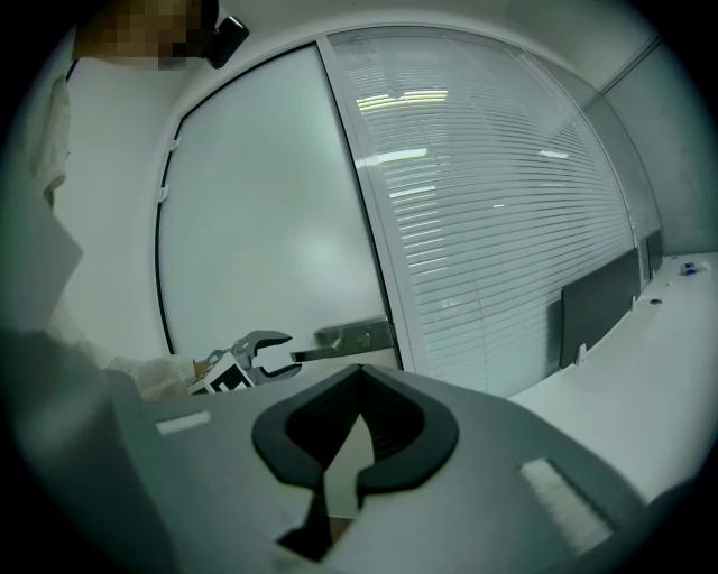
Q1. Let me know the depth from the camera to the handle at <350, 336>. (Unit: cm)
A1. 34.8 centimetres

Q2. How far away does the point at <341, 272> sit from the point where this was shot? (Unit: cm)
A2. 36.8 centimetres

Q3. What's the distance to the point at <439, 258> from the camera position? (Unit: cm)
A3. 33.6 centimetres

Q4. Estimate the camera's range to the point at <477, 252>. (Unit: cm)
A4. 32.7 centimetres

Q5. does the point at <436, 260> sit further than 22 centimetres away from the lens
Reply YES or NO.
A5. YES

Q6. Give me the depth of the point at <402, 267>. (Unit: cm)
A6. 33.2 centimetres

